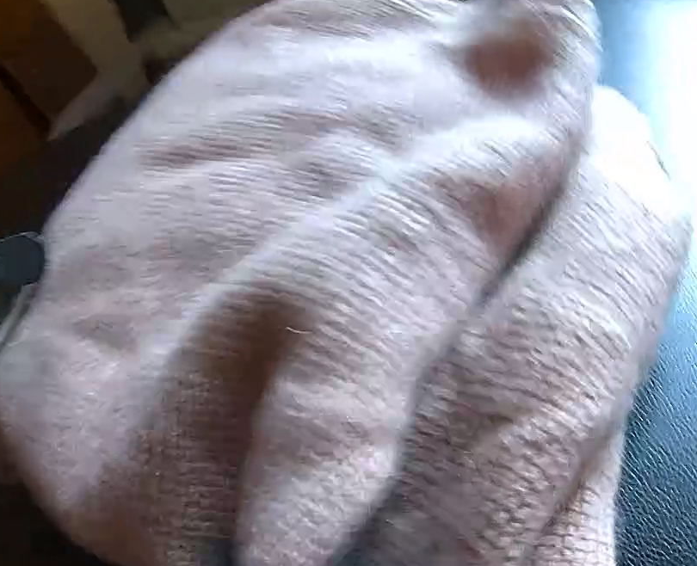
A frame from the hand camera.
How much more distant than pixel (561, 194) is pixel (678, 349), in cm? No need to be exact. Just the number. 2
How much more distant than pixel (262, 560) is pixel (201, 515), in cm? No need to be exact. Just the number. 2
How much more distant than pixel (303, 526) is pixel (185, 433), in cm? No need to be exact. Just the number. 2
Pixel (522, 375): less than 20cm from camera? yes
